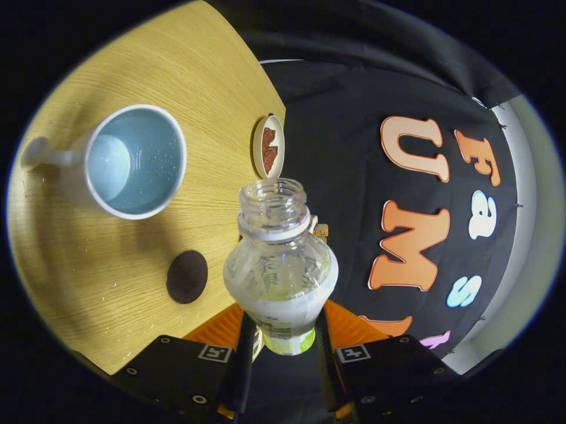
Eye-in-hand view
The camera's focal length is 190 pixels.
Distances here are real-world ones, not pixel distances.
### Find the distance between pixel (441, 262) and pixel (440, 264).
10 mm.

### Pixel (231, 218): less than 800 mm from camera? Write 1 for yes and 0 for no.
1

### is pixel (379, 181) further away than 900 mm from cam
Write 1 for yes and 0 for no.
0

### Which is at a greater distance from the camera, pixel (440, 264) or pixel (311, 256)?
Pixel (440, 264).

